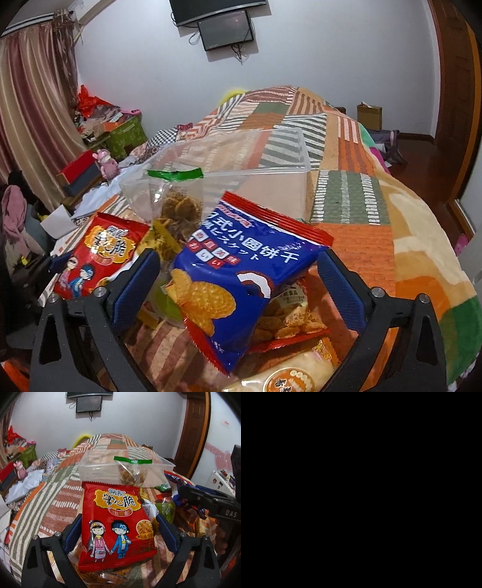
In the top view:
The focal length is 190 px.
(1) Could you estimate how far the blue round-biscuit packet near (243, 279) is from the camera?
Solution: about 4 inches
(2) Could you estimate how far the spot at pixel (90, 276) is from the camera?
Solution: about 5 inches
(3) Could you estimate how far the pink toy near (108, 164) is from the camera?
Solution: about 37 inches
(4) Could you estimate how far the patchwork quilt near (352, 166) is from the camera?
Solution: about 12 inches
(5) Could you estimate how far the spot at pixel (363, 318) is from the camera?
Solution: about 2 inches
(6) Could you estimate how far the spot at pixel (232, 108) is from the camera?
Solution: about 25 inches
